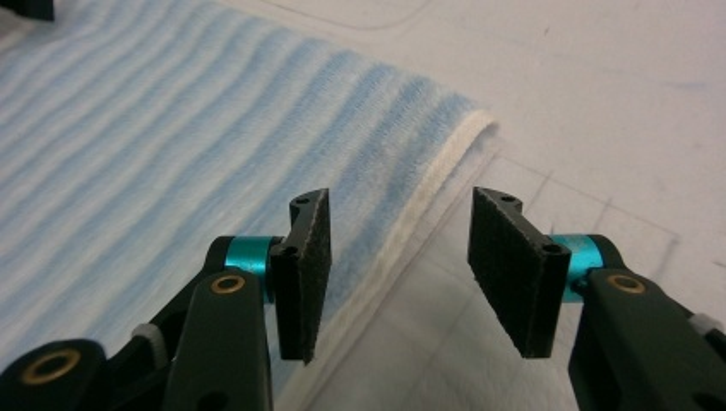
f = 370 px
Which object lies further away from the lens, the surface at <103, 17> or the surface at <163, 254>? Reply in plain English.
Of the surface at <103, 17> and the surface at <163, 254>, the one with the larger depth is the surface at <103, 17>.
what is distance of the surface at <228, 67> to the camera
A rough figure will do. Reply in plain English.
Seen from the camera, the surface at <228, 67> lies at a depth of 183 millimetres.
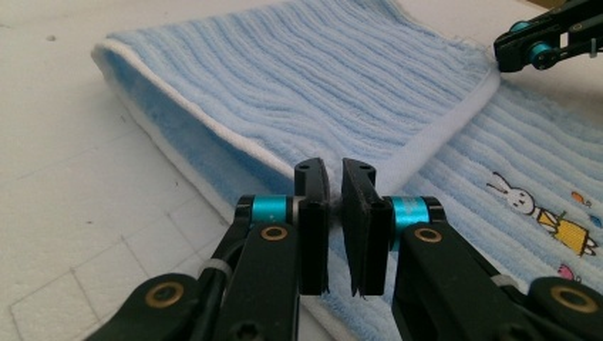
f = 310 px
Which object lies further away from the lens, the surface at <100, 272> or the surface at <151, 130>? Reply in plain English.
Of the surface at <100, 272> and the surface at <151, 130>, the one with the larger depth is the surface at <151, 130>.
what is distance of the surface at <49, 284> to the camera
A rough figure will do. Reply in plain English.
Seen from the camera, the surface at <49, 284> lies at a depth of 113 millimetres.
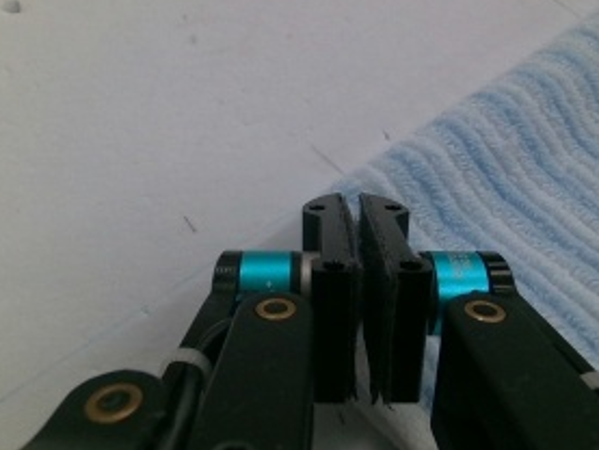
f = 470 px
Which object lies further away from the lens, the surface at <238, 57> or the surface at <193, 262>? Reply in plain English.
Of the surface at <238, 57> and the surface at <193, 262>, the one with the larger depth is the surface at <238, 57>.
what is distance of the surface at <48, 7> to the camera
A rough figure will do. Reply in plain English.
Seen from the camera, the surface at <48, 7> lies at a depth of 154 millimetres.
